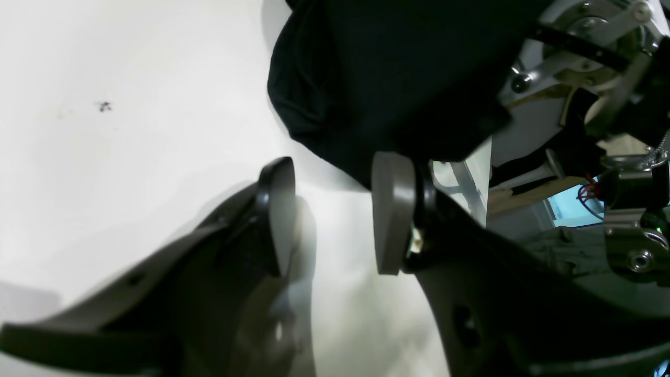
the spot at (16, 171) depth from viewpoint: 90 mm
